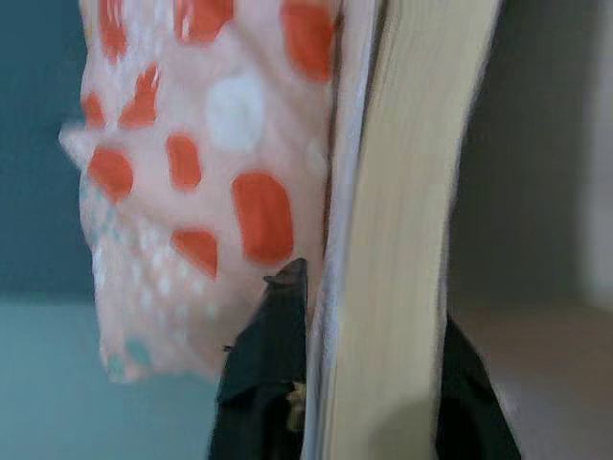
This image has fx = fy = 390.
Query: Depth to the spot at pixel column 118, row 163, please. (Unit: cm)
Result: 31
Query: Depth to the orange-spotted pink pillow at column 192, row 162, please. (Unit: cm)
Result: 28
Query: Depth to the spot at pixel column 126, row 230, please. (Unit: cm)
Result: 31
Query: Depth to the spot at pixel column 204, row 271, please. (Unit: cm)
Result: 29
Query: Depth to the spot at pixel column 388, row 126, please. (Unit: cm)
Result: 6
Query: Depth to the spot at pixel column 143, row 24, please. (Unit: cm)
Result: 29
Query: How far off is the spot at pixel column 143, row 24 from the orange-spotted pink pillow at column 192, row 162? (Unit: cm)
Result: 11
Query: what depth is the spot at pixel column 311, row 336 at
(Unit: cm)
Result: 8
